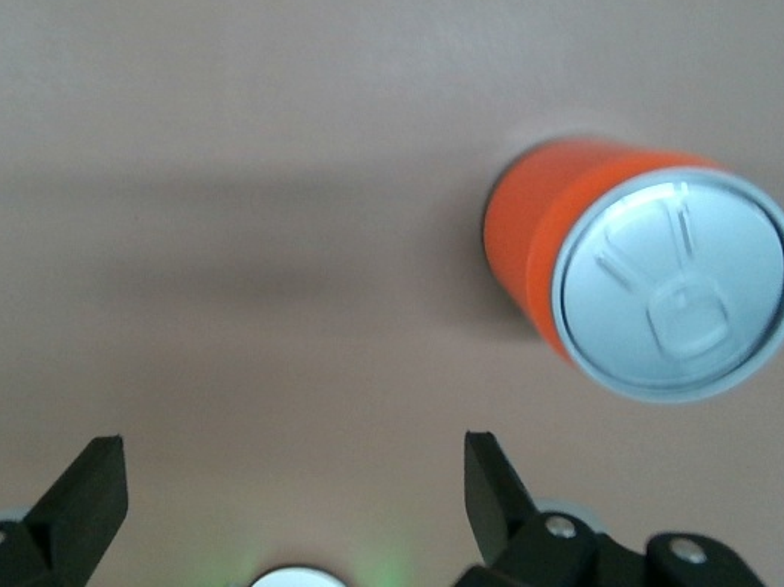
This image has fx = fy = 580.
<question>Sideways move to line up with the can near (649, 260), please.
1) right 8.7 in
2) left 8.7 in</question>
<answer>1</answer>
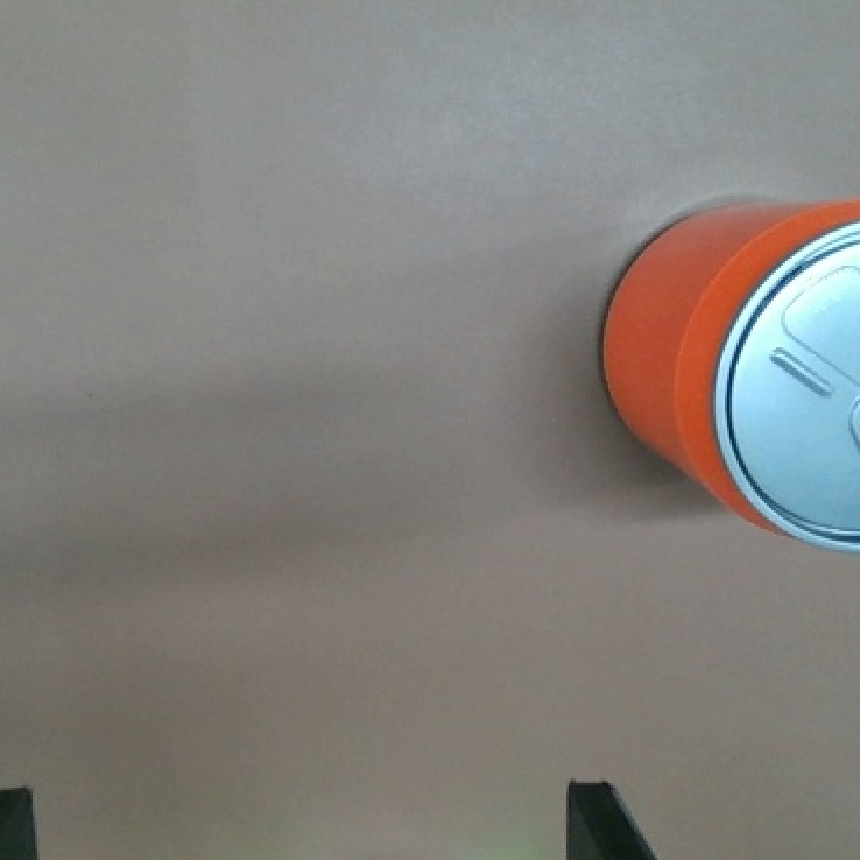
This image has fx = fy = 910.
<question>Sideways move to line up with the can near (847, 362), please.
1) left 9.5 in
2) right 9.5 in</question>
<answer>2</answer>
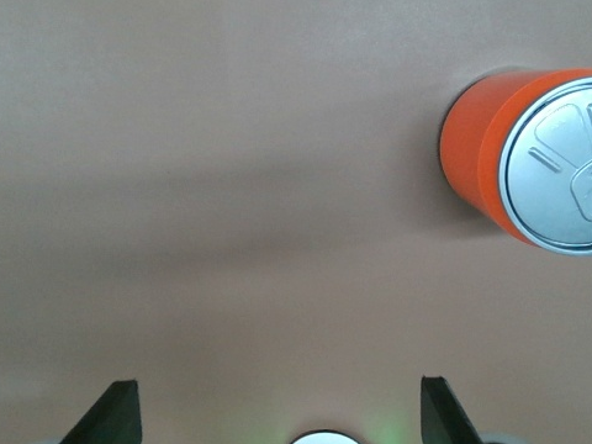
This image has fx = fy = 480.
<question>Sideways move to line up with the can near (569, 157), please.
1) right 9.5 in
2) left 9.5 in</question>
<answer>1</answer>
